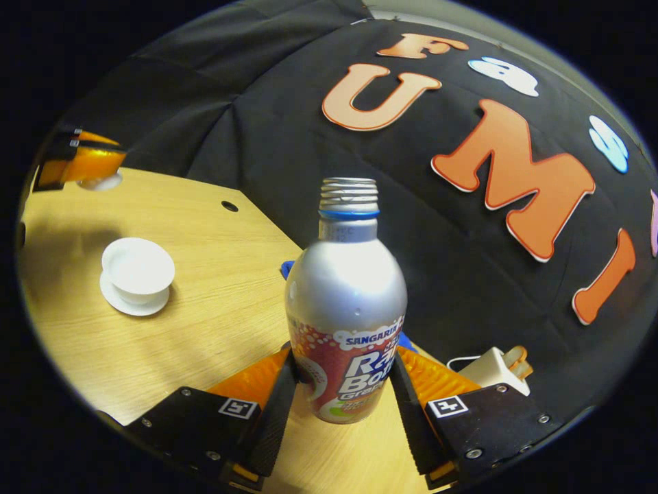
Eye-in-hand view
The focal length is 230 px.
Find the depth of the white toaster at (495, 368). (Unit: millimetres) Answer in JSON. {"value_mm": 249}
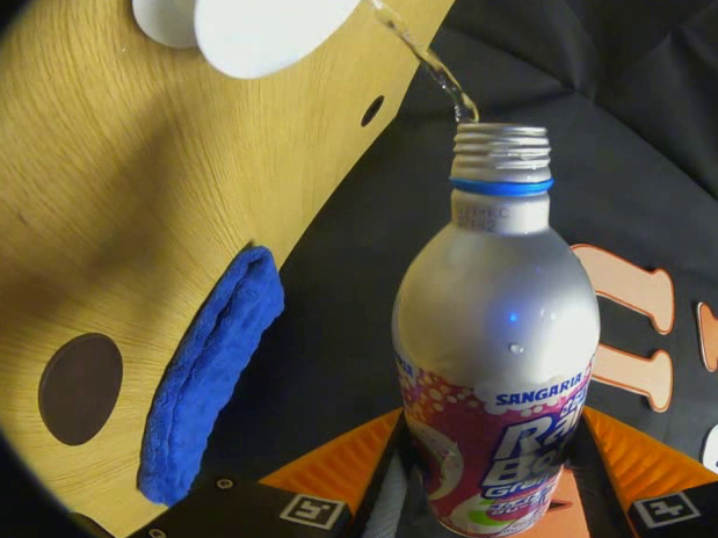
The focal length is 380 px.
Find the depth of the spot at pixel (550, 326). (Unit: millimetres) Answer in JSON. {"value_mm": 71}
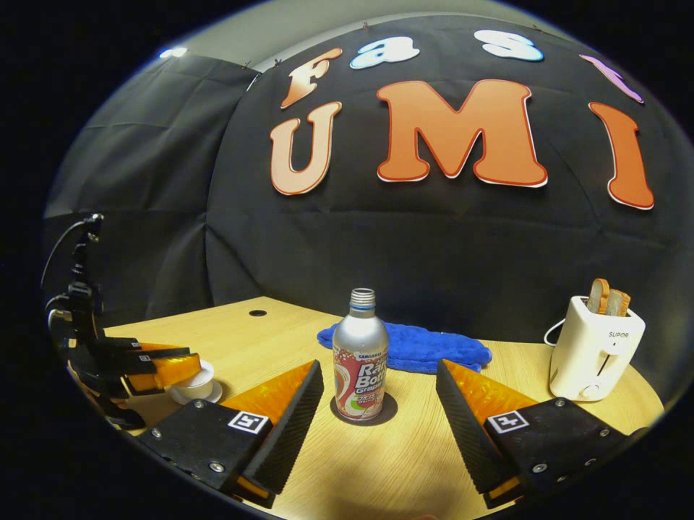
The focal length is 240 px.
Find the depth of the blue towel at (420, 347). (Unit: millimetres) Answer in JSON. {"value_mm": 381}
